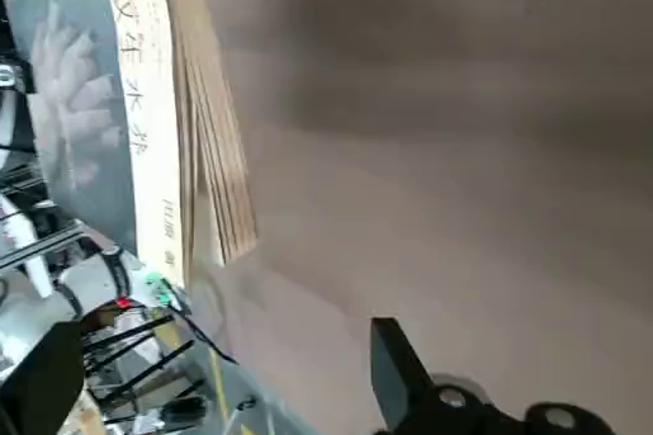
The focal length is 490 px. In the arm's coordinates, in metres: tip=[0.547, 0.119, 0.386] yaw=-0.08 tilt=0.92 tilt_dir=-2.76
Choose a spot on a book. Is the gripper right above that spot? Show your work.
Book: at (131, 97)
Where the gripper would land: (624, 68)
Gap right in the picture ≈ -0.152 m
Gap up in the picture ≈ 0.020 m, ignoring height (the point only appears below the landing spot because of the viewpoint)
Picture right, in the arm's axes = (cos(yaw), sin(yaw)) = (cos(-0.08), sin(-0.08)) = (0.997, -0.080)
Picture up, in the arm's axes = (-sin(yaw), cos(yaw)) = (0.080, 0.997)
Move = gap right × picture right + gap up × picture up = -0.152 × (0.997, -0.080) + 0.020 × (0.080, 0.997) = (-0.150, 0.032) m
Target = tip + move = (0.547, 0.119) + (-0.150, 0.032) = (0.397, 0.151) m
Length of the move = √((-0.150)² + 0.032²) = 0.153 m
Lined up (within 0.02 m)? 0.153 ≥ 0.02, so no
